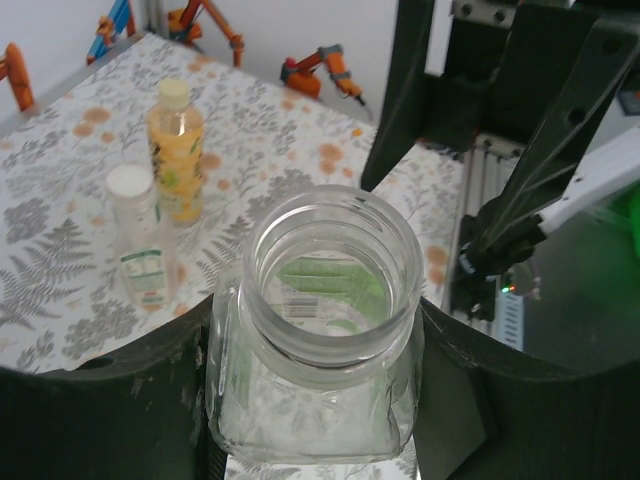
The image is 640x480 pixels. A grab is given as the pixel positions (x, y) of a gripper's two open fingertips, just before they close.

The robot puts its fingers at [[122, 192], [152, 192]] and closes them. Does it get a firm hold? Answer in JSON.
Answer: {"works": false, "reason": "too_narrow"}

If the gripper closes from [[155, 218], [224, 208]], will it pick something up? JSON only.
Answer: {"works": false, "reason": "finger_hits_object"}

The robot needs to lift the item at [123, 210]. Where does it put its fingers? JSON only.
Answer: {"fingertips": [[99, 213], [172, 201]]}

